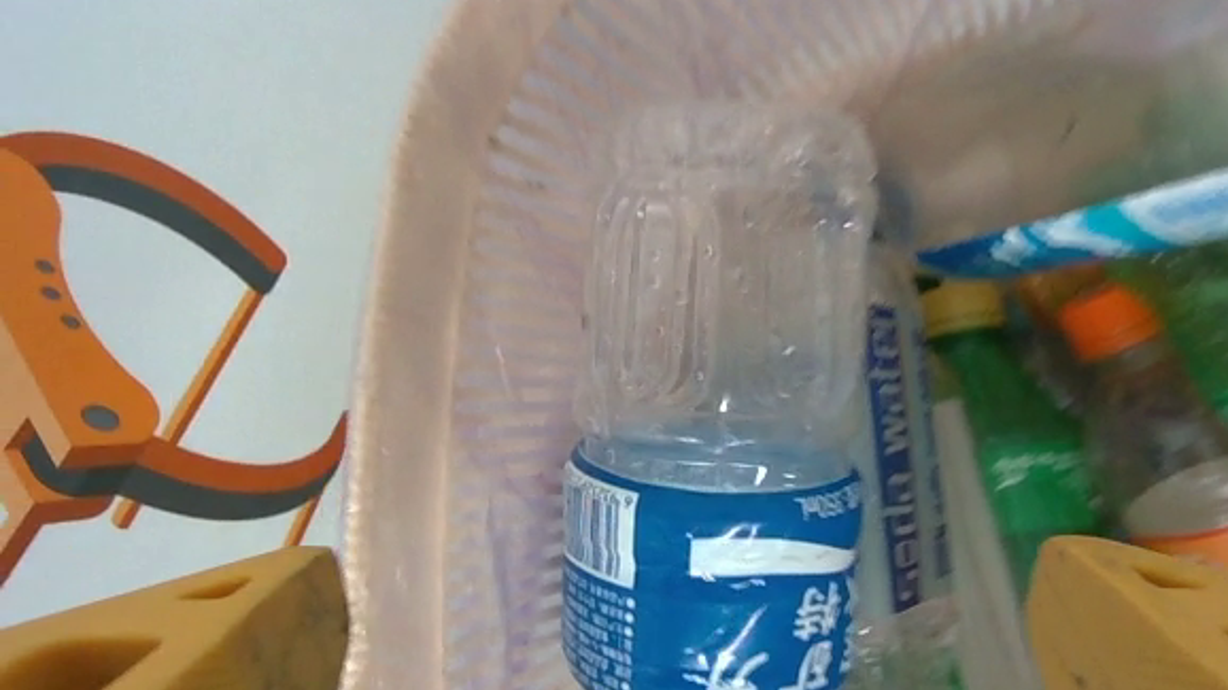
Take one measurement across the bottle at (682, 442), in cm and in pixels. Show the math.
True span ≈ 5.4 cm
Edge pixels: (583, 438), (844, 450)
Span in the image = √((844 - 583)² + (450 - 438)²) = 261 px
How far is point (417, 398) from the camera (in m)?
0.155
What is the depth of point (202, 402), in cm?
26.0
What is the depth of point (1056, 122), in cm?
22.3
